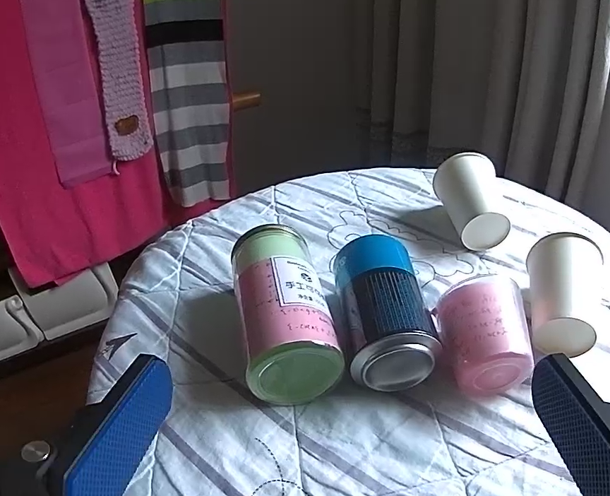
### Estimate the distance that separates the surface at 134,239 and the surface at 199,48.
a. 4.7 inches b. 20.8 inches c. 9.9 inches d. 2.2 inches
b. 20.8 inches

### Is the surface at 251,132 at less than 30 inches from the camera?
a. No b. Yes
a. No

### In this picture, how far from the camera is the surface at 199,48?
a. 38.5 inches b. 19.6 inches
a. 38.5 inches

